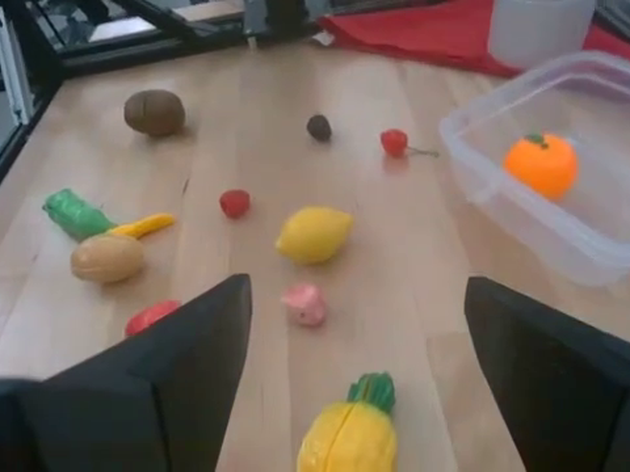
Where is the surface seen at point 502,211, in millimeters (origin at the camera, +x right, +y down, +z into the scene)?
(140, -18, 316)

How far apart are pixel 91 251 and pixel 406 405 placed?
264 millimetres

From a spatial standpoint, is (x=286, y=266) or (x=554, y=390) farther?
(x=286, y=266)

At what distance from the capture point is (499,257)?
318 mm

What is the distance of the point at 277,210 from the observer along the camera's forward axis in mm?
388

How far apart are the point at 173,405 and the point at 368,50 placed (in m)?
0.551

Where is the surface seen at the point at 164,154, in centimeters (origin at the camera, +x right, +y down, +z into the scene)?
(-16.6, -9.1, 47.3)

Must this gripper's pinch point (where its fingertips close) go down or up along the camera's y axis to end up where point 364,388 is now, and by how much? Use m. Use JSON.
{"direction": "down", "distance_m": 0.070}

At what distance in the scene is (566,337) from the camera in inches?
2.83

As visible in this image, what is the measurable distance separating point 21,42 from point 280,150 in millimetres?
430

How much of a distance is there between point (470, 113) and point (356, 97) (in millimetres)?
182

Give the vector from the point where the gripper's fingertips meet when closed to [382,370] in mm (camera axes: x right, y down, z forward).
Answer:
(32, 70, 169)

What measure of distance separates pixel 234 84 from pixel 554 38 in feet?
1.208

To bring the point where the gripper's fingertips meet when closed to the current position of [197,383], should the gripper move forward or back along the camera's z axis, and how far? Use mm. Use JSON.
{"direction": "back", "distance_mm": 37}

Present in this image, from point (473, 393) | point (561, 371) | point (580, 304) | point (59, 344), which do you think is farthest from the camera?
point (59, 344)

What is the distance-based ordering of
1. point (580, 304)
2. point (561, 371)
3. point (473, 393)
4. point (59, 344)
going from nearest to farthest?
point (561, 371) → point (473, 393) → point (580, 304) → point (59, 344)

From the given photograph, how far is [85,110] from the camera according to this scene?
56.7 centimetres

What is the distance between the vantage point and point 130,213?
0.419 m

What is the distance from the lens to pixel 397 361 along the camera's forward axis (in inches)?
11.05

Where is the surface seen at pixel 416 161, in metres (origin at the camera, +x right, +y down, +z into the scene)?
(0.096, -0.070, 0.399)

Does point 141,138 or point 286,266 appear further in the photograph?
point 141,138

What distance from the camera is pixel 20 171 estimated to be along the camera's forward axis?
499mm

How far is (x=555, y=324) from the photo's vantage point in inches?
3.01

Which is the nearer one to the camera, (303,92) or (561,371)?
(561,371)

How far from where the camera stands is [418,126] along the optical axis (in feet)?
1.414

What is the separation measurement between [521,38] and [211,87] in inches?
14.49

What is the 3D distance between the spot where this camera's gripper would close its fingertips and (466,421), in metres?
0.185
